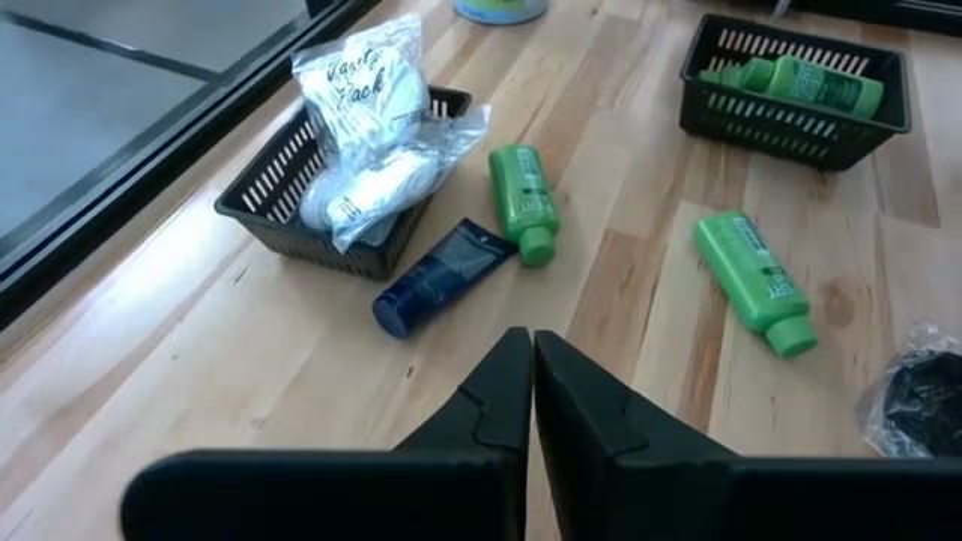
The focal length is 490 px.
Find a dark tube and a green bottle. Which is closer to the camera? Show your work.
Dark tube: at (472, 250), depth ≈ 32.4 cm
Green bottle: at (770, 302), depth ≈ 28.2 cm
Comparison: 28.2 < 32.4
Answer: green bottle
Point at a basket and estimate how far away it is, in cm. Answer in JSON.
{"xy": [819, 137], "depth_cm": 36.0}
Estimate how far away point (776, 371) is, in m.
0.282
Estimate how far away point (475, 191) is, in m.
0.373
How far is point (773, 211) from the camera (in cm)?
35.8
